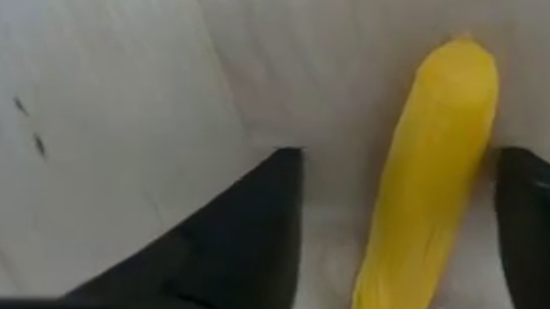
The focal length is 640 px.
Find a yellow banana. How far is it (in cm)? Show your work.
Location: (418, 222)
Edges: (375, 212), (454, 239)
Apparent span = sqrt((454 - 375)**2 + (239 - 212)**2) = 83 px
Physical span ~ 1.3 cm
Distance = focal length * physical span / apparent span = 640 * 1.3 / 83 = 10.0 cm
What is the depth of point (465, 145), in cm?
9.6
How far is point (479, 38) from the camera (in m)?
0.098
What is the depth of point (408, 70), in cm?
9.9
